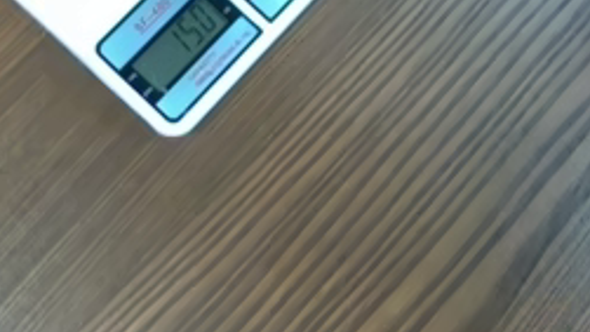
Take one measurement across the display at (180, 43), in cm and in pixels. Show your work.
Real size ~ 5.2 cm
Endpoints: (145, 80), (215, 7)
Apparent size = sqrt((215 - 145)**2 + (80 - 7)**2) = 101 px
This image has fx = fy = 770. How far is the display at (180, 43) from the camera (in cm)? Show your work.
Distance from the camera = focal length * real size / apparent size = 770 * 5.2 / 101 = 39.6 cm
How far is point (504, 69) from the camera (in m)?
0.410
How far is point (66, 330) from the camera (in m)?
0.366
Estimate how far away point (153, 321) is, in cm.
36.9
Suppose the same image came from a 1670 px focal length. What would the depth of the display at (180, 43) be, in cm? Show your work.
Distance from the camera = focal length * real size / apparent size = 1670 * 5.2 / 101 = 86.0 cm
